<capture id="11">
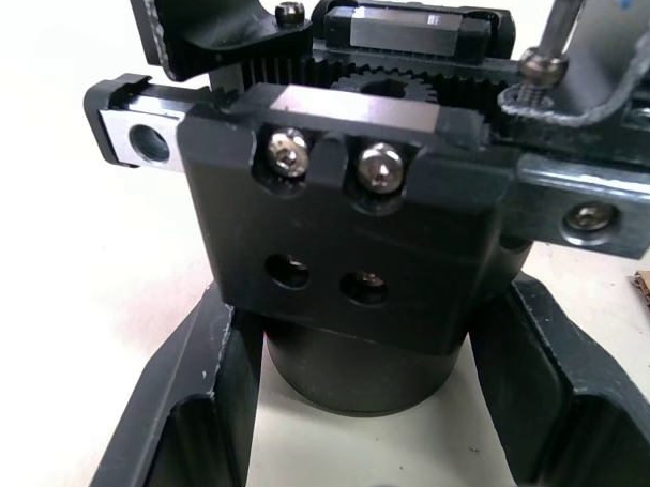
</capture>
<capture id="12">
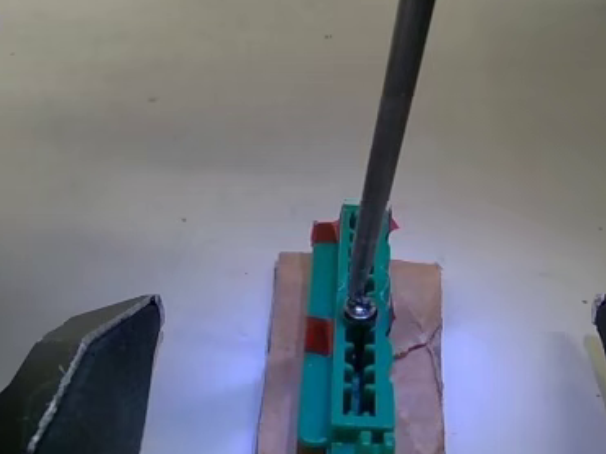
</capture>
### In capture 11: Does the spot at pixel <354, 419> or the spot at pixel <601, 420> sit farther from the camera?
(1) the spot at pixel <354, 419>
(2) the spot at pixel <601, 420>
1

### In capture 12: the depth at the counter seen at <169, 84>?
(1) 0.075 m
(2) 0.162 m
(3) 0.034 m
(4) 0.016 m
2

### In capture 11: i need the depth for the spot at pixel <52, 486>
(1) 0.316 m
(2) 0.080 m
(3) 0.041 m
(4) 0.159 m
2

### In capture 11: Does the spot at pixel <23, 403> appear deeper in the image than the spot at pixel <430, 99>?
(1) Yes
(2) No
1

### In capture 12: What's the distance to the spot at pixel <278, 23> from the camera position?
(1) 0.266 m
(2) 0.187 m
2

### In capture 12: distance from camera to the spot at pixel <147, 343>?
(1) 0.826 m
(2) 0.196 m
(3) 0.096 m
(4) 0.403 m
3

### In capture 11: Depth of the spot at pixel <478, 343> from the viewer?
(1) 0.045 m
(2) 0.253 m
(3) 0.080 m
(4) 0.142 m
3

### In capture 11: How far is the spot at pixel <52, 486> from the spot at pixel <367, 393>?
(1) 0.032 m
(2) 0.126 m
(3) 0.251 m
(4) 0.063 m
4

